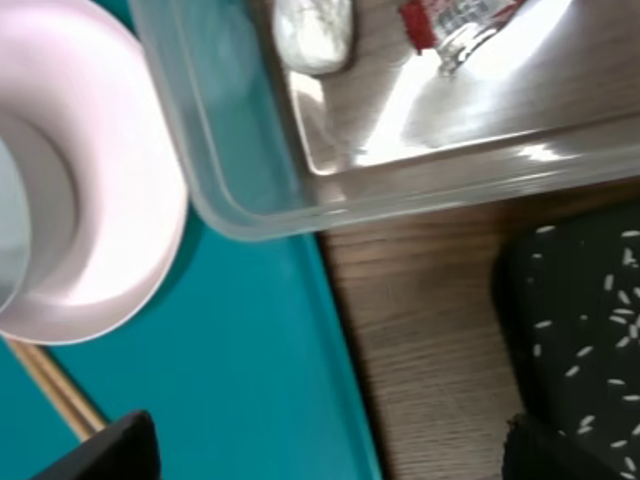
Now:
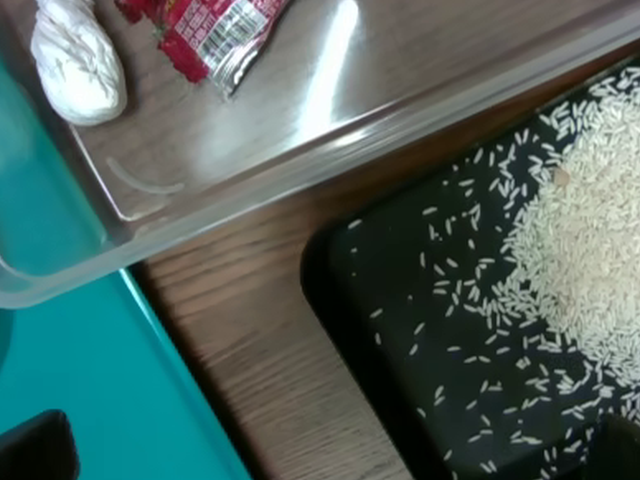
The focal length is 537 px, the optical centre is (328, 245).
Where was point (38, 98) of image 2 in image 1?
[265, 38]
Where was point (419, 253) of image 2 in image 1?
[606, 275]
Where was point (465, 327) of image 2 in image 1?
[636, 363]
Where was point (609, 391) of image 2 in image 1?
out of view
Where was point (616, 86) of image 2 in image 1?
out of view
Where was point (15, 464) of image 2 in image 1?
on the gripper
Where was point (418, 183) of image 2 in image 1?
[627, 203]
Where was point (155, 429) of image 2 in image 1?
[292, 377]
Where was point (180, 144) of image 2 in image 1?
[387, 110]
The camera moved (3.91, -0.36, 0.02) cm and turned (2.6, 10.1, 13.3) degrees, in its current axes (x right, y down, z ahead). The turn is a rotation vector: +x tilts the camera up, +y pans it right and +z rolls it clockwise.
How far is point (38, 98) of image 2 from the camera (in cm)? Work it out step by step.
Match in image 1: (265, 38)
Lens distortion: small
Without the rotation = (265, 38) rotated by (-2.6, -10.1, -13.3) degrees = (123, 88)
Shift in x = 123 - 38 = 85 px
Pixels from centre = 123 - 328 = -205 px
Depth = (focal length * move right - pixels from centre * move ahead) / shift = (537 * 3.91 - (-205) * 0.02) / 85 = (2099.67 - (-4.1)) / 85 = 2103.77 / 85 = 24.8 cm
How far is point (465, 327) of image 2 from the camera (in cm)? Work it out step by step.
Match in image 1: (636, 363)
Lens distortion: small
Without the rotation = (636, 363) rotated by (-2.6, -10.1, -13.3) degrees = (543, 319)
Shift in x = 543 - 465 = 78 px
Pixels from centre = 543 - 328 = 215 px
Depth = (focal length * move right - pixels from centre * move ahead) / shift = (537 * 3.91 - 215 * 0.02) / 78 = (2099.67 - 4.3) / 78 = 2095.37 / 78 = 26.9 cm
